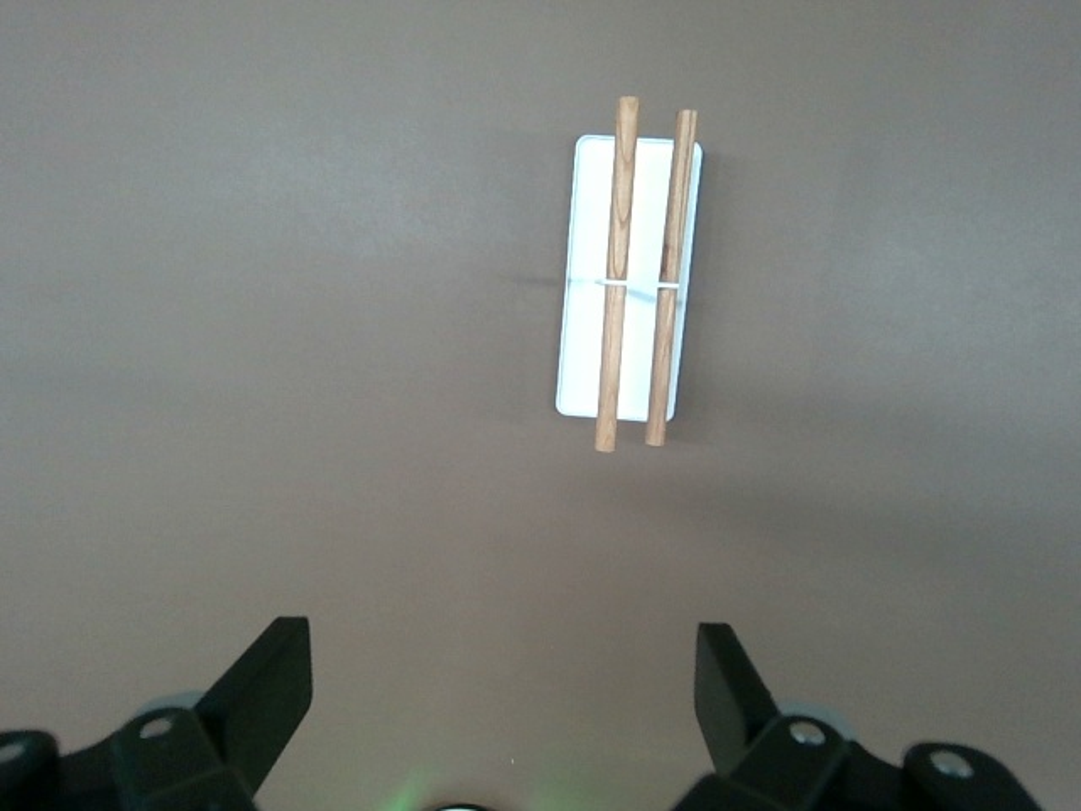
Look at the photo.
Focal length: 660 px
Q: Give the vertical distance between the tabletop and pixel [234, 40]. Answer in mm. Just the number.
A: 0
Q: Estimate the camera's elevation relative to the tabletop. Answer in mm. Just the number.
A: 587
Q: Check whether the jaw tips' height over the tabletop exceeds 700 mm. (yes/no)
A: no
